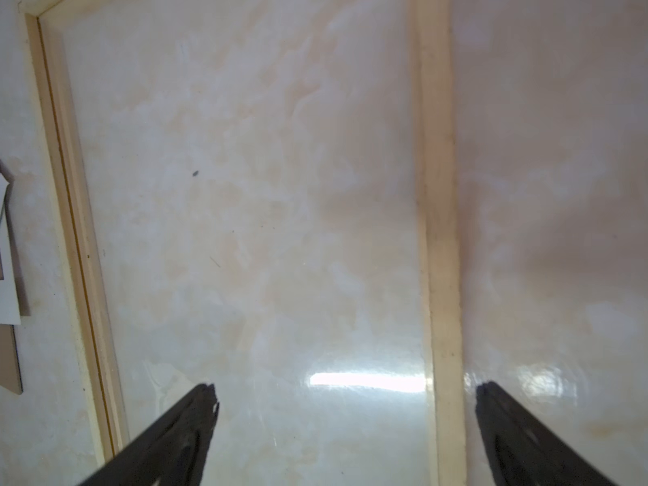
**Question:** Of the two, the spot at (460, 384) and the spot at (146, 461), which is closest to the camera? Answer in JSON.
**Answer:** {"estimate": "spot at (146, 461)"}

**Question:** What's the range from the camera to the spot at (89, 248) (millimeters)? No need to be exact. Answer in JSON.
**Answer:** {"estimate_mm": 268}

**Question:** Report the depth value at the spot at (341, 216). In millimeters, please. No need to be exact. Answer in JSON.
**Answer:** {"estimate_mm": 163}

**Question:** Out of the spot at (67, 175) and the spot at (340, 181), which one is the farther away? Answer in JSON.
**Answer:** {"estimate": "spot at (67, 175)"}

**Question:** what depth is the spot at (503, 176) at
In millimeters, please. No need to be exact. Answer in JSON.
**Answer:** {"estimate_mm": 125}

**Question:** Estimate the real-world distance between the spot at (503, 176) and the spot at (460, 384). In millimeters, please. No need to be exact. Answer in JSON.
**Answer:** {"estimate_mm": 105}

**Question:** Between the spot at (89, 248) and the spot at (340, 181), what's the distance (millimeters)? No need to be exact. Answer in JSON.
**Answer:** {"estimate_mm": 253}

